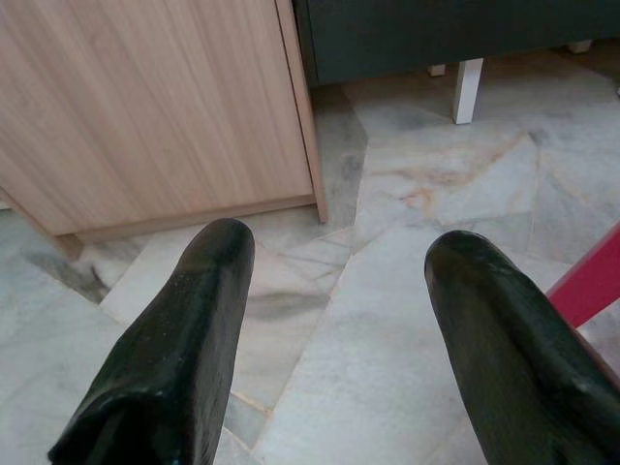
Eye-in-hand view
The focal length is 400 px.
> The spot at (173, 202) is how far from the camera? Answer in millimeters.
Looks like 773 millimeters.
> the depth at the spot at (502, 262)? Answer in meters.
It's roughly 0.080 meters from the lens.
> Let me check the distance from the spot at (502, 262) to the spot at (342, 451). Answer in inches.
About 22.8 inches.
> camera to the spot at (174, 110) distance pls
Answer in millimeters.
Roughly 616 millimeters.
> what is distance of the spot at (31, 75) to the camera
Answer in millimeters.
That's 552 millimeters.
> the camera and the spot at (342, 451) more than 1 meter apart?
No
